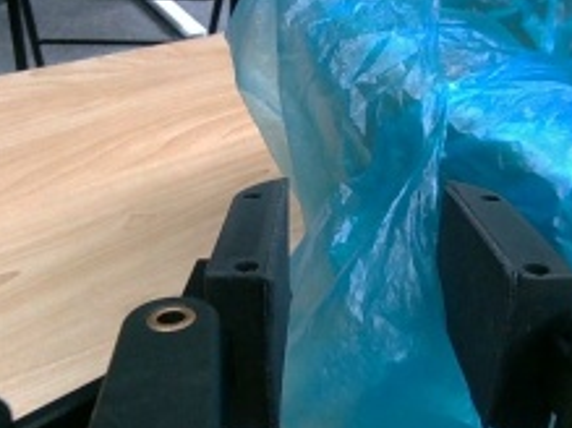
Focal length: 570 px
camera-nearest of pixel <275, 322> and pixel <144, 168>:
pixel <275, 322>
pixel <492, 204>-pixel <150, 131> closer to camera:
pixel <492, 204>
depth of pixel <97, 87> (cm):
45.0
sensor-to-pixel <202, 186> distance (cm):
38.4
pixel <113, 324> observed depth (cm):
29.6
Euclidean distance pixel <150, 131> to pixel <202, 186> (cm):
7.0
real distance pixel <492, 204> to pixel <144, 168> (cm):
32.7
